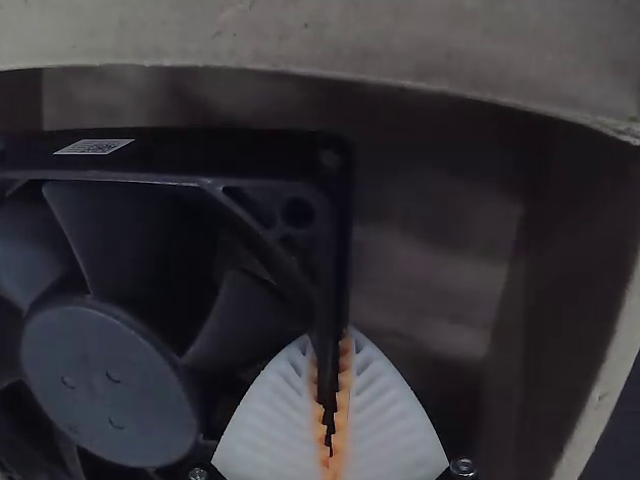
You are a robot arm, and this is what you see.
Question: Distance between the spot at 266,111 and the box wall located at 441,270 please
[millimeters]
Answer: 69

Question: please estimate depth for the box wall located at 441,270
[millimeters]
Answer: 163

Question: Can you tell if the spot at 74,55 is closer to the camera than the spot at 266,111?
Answer: yes

Question: Work out whether the spot at 298,401 or the spot at 54,14 is the more distant one.
Answer: spot at 298,401

Question: Determine whether the spot at 440,346 is positioned farther from the camera than the spot at 291,431.
Answer: yes

Question: Where along the depth axis is the spot at 223,83, counting from the camera in millimeters?
Answer: 160

Question: Based on this photo, what's the distance between the spot at 74,55 and the spot at 54,14 in millimeters?
Answer: 7

